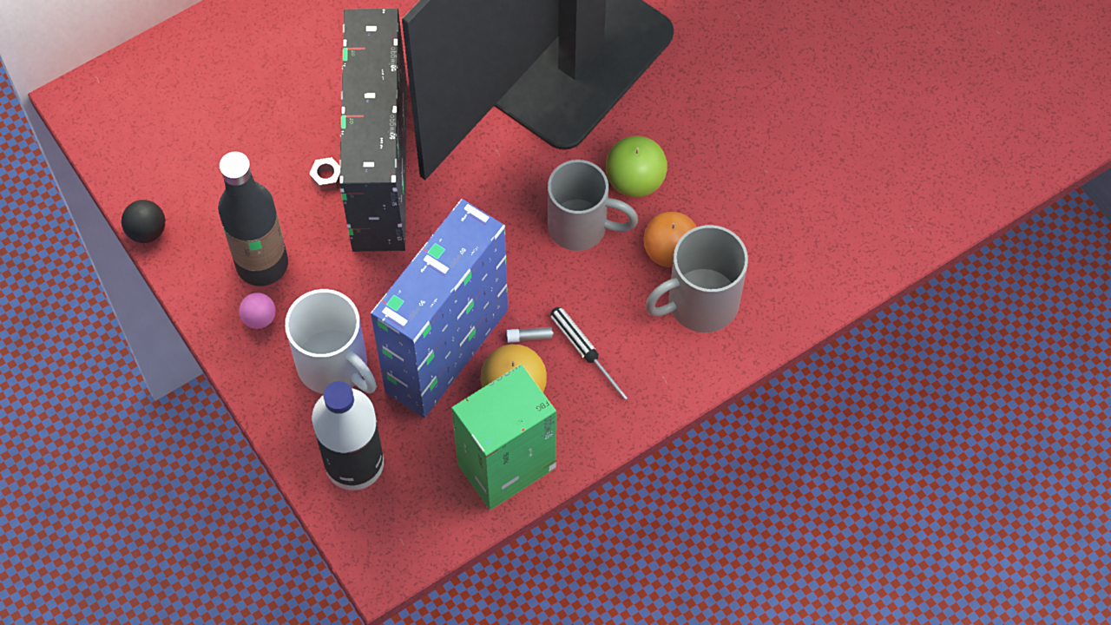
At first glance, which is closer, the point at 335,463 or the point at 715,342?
the point at 335,463

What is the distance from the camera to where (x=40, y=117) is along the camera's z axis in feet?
8.232

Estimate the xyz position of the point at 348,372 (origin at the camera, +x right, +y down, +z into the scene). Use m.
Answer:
(-0.224, 0.065, 2.302)

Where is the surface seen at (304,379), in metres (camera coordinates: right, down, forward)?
(-0.274, 0.073, 2.328)

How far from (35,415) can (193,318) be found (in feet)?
3.487

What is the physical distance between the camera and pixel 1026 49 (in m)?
2.523

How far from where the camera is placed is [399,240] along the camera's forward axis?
2.387 m

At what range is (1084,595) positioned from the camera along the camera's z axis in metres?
3.229

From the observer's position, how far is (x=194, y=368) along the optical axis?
3342mm

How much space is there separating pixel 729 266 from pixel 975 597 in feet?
3.546

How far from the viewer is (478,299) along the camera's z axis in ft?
7.399

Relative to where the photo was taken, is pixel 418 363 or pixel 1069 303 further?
pixel 1069 303

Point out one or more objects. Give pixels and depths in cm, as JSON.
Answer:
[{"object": "box", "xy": [373, 129], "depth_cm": 228.6}, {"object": "bottle", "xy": [348, 437], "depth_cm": 216.4}]

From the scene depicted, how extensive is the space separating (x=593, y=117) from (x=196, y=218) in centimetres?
47.0

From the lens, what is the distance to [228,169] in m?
2.191

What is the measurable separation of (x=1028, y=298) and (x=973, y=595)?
1.684ft

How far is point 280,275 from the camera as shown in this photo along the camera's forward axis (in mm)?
2392

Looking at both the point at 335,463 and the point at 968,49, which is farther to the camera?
the point at 968,49
